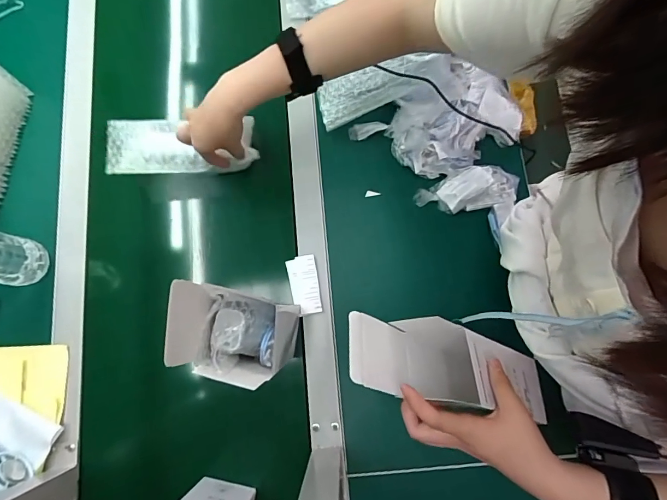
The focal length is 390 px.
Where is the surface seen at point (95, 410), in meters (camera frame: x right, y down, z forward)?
(-0.391, 0.263, 0.649)

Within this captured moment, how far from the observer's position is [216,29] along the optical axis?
1905 mm

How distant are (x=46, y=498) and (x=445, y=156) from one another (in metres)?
0.641

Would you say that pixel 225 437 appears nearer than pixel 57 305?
No

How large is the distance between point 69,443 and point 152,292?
325mm

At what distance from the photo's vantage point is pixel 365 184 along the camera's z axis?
0.577 meters

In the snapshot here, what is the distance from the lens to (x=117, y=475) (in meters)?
0.608

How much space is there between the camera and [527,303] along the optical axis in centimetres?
44.8

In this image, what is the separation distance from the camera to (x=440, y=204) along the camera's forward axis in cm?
56.3

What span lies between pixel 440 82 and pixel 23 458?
0.732m

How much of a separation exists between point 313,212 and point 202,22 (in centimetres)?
169.5

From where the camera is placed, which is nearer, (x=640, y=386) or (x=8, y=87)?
(x=640, y=386)

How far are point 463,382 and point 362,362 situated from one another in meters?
0.167

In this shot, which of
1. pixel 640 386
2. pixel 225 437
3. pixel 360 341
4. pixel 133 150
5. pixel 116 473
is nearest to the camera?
pixel 640 386

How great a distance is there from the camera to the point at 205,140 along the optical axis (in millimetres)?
459

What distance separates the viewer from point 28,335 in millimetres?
547

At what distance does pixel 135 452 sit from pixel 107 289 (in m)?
0.282

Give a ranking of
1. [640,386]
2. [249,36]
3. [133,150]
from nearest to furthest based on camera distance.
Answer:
[640,386] → [133,150] → [249,36]

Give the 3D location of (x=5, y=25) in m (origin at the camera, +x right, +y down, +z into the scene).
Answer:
(-0.541, -0.371, 0.651)

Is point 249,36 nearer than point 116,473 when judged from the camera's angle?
No

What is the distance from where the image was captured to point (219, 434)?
701 millimetres

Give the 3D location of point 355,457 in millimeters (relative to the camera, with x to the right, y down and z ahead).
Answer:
(30, 272, 519)

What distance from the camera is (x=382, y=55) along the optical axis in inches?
15.83
